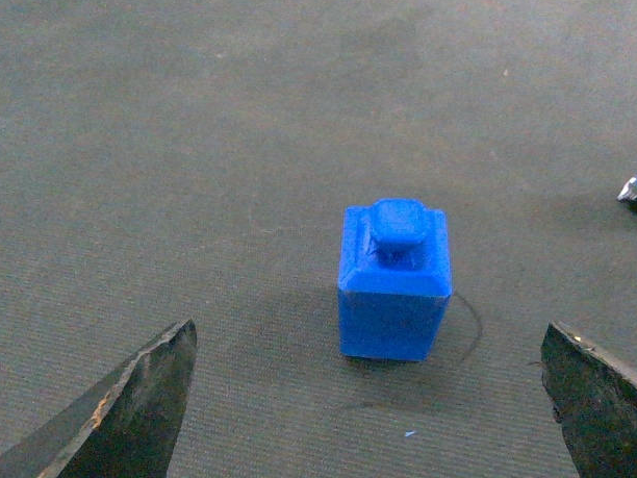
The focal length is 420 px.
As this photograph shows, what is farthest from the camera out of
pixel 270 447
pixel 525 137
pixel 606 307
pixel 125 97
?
pixel 125 97

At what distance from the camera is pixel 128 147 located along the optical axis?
35.2 cm

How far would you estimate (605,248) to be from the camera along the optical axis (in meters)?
0.26

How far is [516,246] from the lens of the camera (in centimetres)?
26.7

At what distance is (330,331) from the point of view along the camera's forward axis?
0.764 ft

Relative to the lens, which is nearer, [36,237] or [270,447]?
[270,447]

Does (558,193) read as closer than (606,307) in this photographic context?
No

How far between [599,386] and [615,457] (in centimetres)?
1.3

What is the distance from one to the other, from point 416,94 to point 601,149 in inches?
6.37

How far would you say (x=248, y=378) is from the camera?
8.60 inches

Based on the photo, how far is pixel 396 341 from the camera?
0.656 ft

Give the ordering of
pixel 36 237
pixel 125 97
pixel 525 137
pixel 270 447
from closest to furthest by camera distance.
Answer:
pixel 270 447 < pixel 36 237 < pixel 525 137 < pixel 125 97

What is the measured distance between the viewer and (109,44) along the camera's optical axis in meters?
0.48

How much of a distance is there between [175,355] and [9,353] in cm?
20.2

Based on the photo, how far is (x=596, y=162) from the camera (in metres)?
0.32

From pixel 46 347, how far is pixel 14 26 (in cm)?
47.5

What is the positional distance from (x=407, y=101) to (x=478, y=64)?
0.11m

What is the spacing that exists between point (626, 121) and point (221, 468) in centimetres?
40.7

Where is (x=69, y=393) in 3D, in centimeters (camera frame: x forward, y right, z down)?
(21.8, -12.8, 8.0)

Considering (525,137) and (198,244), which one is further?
(525,137)

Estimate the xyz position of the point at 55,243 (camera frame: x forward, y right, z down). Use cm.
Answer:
(28.6, -17.6, 0.3)

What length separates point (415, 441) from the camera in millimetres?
195

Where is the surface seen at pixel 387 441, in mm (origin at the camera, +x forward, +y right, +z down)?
(196, 33, 96)
